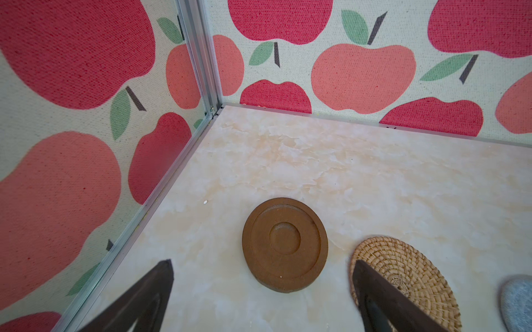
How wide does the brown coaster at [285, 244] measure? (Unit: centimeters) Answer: 10.7
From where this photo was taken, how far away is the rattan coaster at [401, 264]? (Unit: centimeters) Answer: 22.0
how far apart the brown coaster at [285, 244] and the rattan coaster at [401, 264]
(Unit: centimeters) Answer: 13.8
